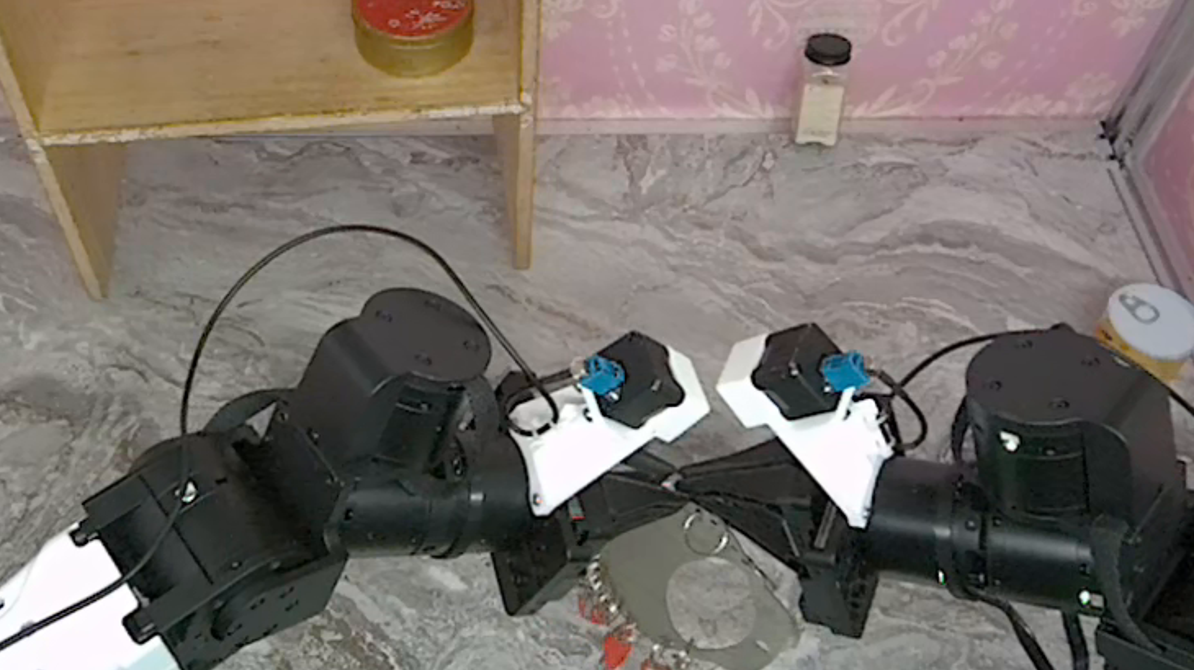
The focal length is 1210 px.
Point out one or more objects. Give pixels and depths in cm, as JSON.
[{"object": "wooden two-tier shelf", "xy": [98, 61], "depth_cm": 99.0}, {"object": "spice jar black lid", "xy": [825, 54], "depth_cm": 117.3}, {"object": "red gold round tin", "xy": [411, 22], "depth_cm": 96.5}]
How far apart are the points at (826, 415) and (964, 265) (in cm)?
68.2
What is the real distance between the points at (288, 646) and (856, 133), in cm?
74.8
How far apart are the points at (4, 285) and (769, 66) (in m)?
0.758
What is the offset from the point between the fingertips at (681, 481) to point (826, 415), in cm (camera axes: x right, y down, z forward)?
4.4, -5.0, -11.1
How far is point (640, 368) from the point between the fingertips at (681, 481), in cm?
14.0
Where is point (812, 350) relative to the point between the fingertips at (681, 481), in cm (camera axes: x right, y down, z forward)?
3.8, -7.8, -11.0
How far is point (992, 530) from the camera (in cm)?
52.0
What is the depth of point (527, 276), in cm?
111.4
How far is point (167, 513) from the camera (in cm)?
47.1
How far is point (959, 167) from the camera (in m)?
1.207
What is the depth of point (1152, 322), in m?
1.012
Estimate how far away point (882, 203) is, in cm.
117.8
